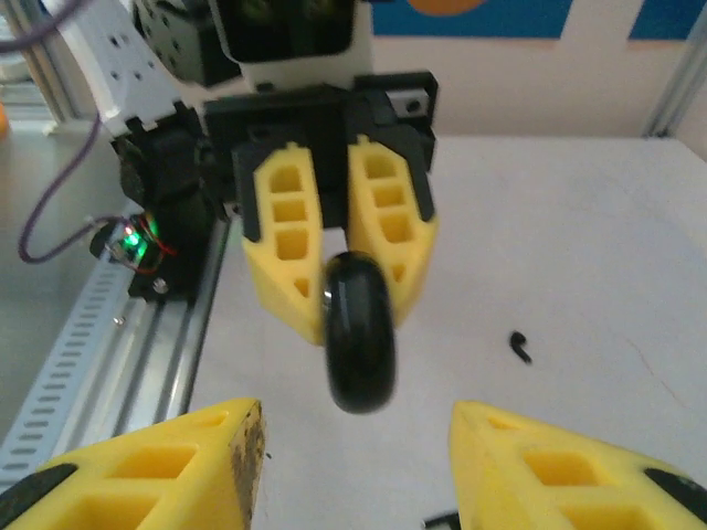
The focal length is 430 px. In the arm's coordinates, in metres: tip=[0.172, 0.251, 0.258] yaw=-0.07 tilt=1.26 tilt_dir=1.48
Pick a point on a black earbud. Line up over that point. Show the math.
Black earbud: at (519, 346)
Going straight down, the gripper lands: below the image
Gap right in the image ~ 0.168 m
Gap up in the image ~ 0.195 m
Image right, in the arm's axes = (cos(yaw), sin(yaw)) = (cos(-0.07), sin(-0.07)) = (0.998, -0.070)
Image up, in the arm's axes = (-sin(yaw), cos(yaw)) = (0.070, 0.998)
Move = gap right * image right + gap up * image up = 0.168 * (0.998, -0.070) + 0.195 * (0.070, 0.998) = (0.181, 0.183) m
Target = tip + move = (0.172, 0.251) + (0.181, 0.183) = (0.353, 0.434) m
Length of the move = sqrt(0.181**2 + 0.183**2) = 0.257 m
Lined up before moving (within 0.02 m)? 0.257 >= 0.02, so no
